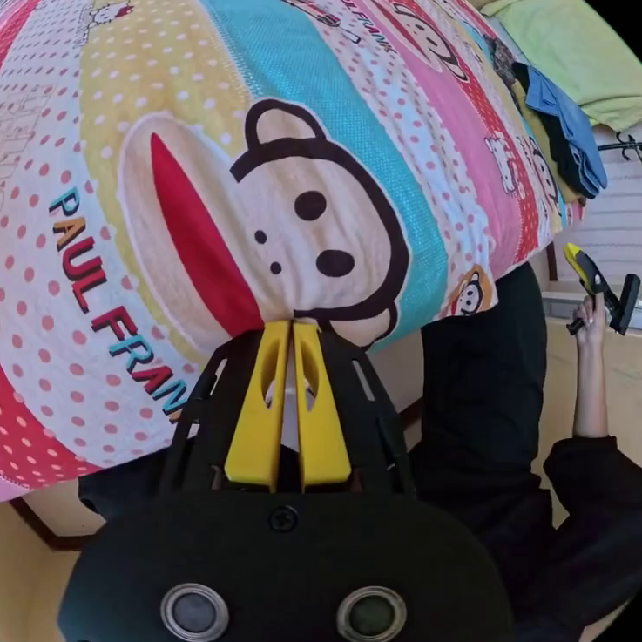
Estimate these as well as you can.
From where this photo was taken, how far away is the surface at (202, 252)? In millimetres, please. 113
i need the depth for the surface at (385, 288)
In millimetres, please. 165
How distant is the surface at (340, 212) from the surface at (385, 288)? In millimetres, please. 58
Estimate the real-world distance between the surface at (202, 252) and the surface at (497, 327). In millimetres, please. 392
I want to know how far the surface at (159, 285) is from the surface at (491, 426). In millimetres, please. 399
